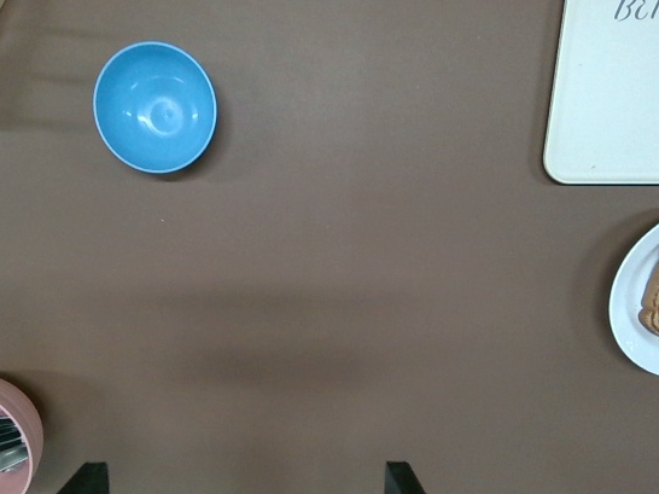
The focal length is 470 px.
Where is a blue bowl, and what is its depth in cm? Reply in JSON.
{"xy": [155, 96], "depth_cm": 53.3}
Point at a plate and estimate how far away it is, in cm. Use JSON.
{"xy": [640, 344], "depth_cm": 60.6}
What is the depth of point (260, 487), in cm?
68.0
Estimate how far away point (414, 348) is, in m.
0.622
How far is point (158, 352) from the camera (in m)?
0.628
